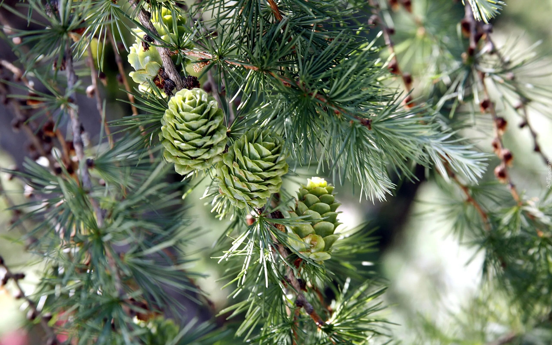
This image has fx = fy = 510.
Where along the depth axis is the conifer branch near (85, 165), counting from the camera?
20.0 centimetres
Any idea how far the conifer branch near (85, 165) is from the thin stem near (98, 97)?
4.5 centimetres
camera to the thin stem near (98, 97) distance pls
23.3 centimetres
